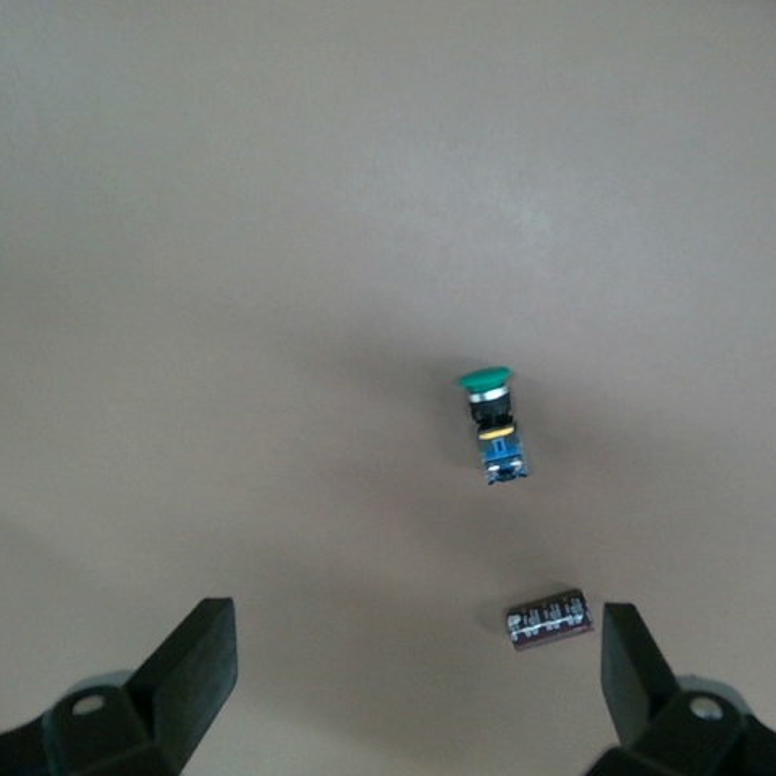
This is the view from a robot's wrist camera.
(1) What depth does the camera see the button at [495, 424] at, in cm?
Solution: 44.1 cm
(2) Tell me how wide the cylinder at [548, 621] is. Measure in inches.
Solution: 1.2 in
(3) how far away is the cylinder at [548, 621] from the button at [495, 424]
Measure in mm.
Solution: 158 mm
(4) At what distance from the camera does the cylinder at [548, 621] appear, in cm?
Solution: 47.0 cm
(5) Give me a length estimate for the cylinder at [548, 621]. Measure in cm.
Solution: 6.2 cm
